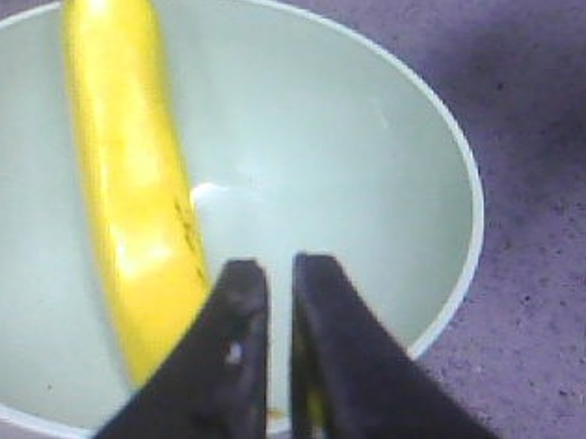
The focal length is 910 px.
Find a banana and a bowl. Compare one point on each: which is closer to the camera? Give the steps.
Banana: pixel (147, 244), depth ~ 32.6 cm
Bowl: pixel (320, 147), depth ~ 37.8 cm
Depths: 32.6 < 37.8
Closer: banana
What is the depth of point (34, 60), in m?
0.35
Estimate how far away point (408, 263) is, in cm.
32.6
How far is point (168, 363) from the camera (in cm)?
8.4
